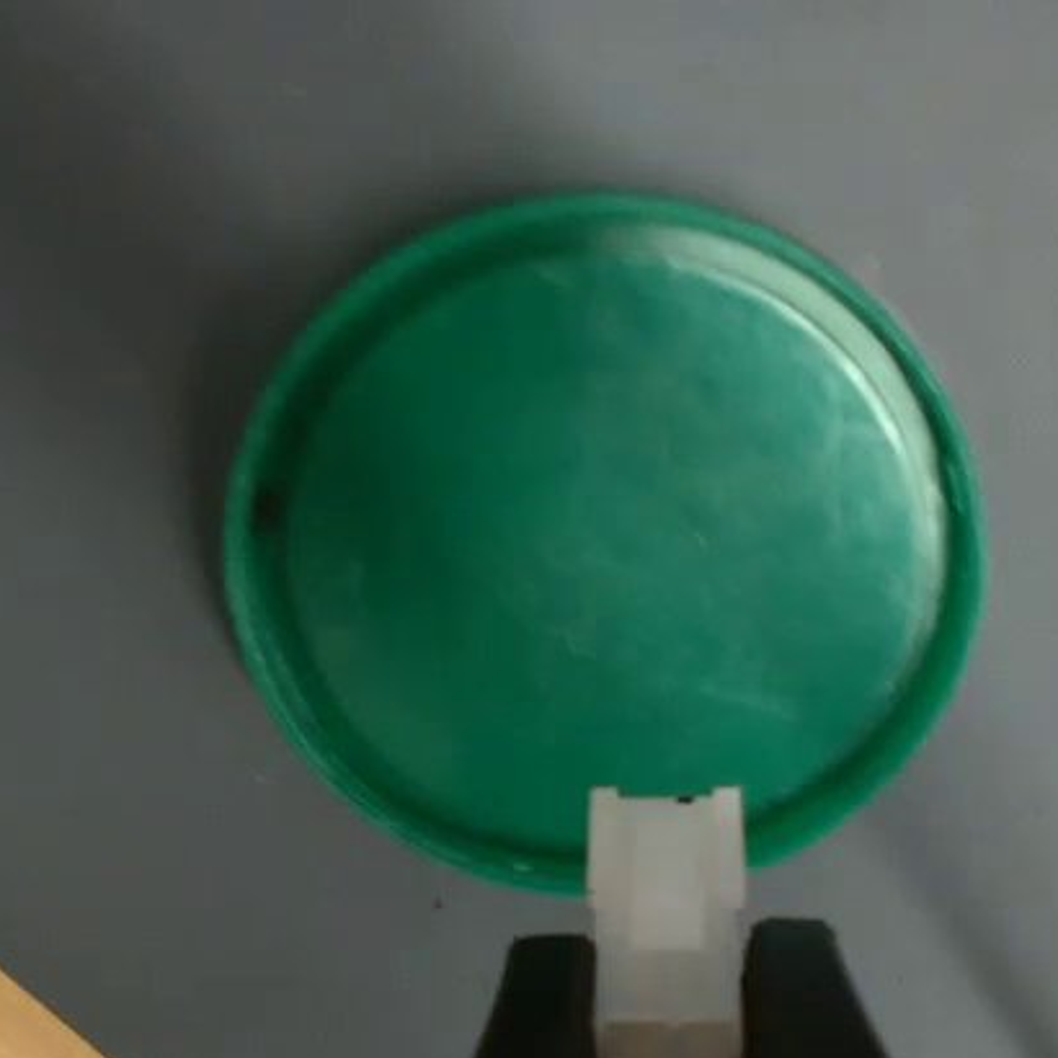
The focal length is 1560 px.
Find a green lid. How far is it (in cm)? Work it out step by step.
Position in the image: (602, 525)
Edge pixels: (225, 600), (974, 480)
Apparent size = sqrt((974 - 225)^2 + (600 - 480)^2) = 759 px
Actual size: about 8.9 cm
Distance = focal length * actual size / apparent size = 1560 * 8.9 / 759 = 18.3 cm
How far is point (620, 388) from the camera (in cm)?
17.7
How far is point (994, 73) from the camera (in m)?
0.16
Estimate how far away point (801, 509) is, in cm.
18.4
